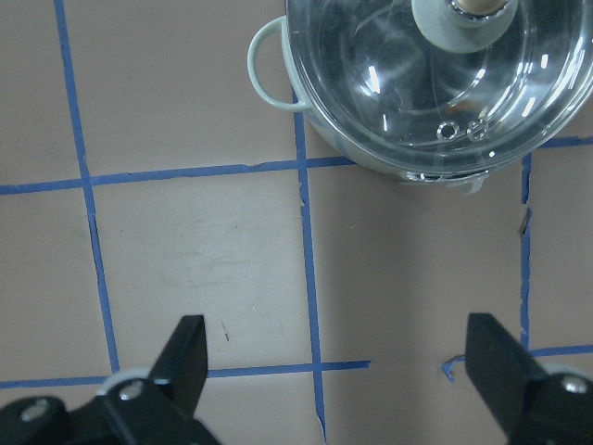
<question>Please tell me the depth of the spot at pixel (44, 222) as seen from the camera.
a. 85.2 centimetres
b. 48.1 centimetres
c. 150.8 centimetres</question>
<answer>b. 48.1 centimetres</answer>
<question>Please tell me the depth of the spot at pixel (375, 62) as seen from the camera.
a. 40.7 centimetres
b. 22.9 centimetres</question>
<answer>a. 40.7 centimetres</answer>
<question>Please tell me the depth of the spot at pixel (116, 229) as seen from the camera.
a. 86.1 centimetres
b. 48.1 centimetres</question>
<answer>b. 48.1 centimetres</answer>
<question>Please tell me the depth of the spot at pixel (91, 115) as seen from the camera.
a. 46.1 centimetres
b. 87.7 centimetres</question>
<answer>a. 46.1 centimetres</answer>
<question>Please tell me the depth of the spot at pixel (263, 190) as seen from the camera.
a. 76.4 centimetres
b. 124.0 centimetres
c. 47.1 centimetres
d. 29.0 centimetres</question>
<answer>c. 47.1 centimetres</answer>
